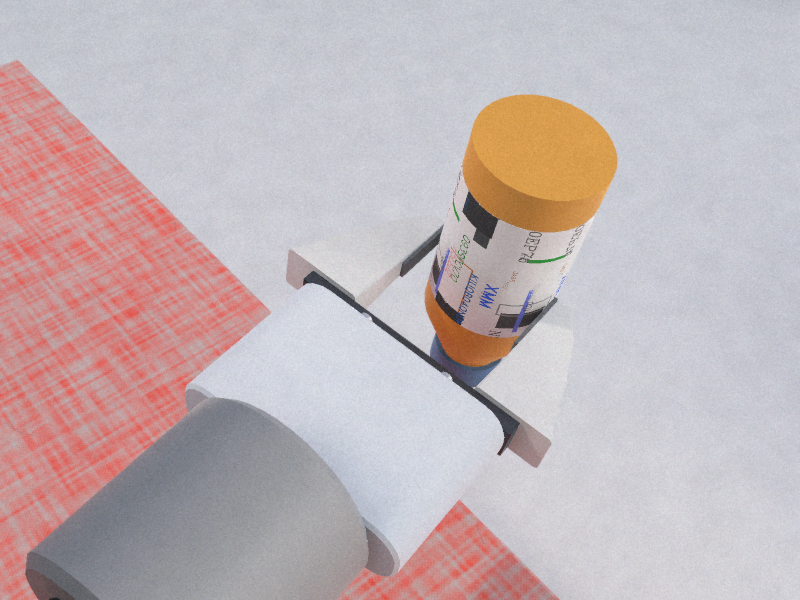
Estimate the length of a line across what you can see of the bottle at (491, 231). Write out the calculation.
Physical size: about 4.6 cm
Opposite edges: (448, 211), (569, 268)
Size in pixels = sqrt((569 - 448)^2 + (268 - 211)^2) = 134 px
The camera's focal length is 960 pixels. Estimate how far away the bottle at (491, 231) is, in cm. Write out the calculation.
Depth = focal length * physical size / size in pixels = 960 * 4.6 / 134 = 33.0 cm
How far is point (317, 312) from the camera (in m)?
0.317
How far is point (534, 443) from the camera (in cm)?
31.3
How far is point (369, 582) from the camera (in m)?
0.409
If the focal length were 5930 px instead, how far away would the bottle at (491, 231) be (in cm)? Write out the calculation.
Depth = focal length * physical size / size in pixels = 5930 * 4.6 / 134 = 203.6 cm
